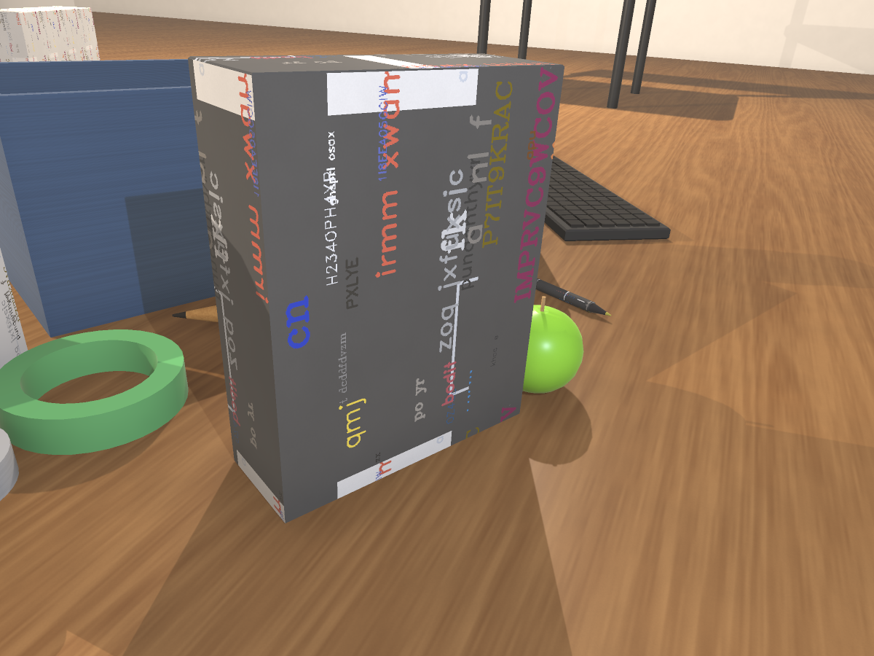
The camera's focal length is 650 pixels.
1. Identify whichever of the box at pixel (370, 254) and the point at (104, 312) lies farther from the camera.
point at (104, 312)
2. Camera distance of the pen at pixel (569, 297) in inches? Digits only.
22.6
3. Calculate the distance from the pen at pixel (569, 297) to the box at pixel (370, 254). In inches, please. Digits only.
12.5
4. What distance is the point at (473, 371) from the camera at in inches? Digits only.
14.7
5. Please compute the straight-line distance between the point at (473, 371) and the point at (758, 373). In inches, please. Digits only.
9.7
6. Work out whether the point at (45, 66) or the point at (309, 630) is the more distant one.
point at (45, 66)
7. i need the depth for the point at (239, 296)
In inches, please. Digits only.
11.6
